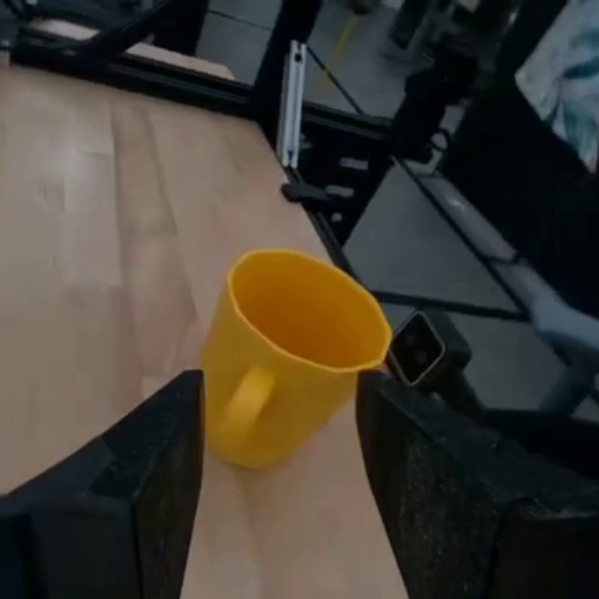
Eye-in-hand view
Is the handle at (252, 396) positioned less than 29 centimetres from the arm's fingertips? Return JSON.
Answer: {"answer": true}
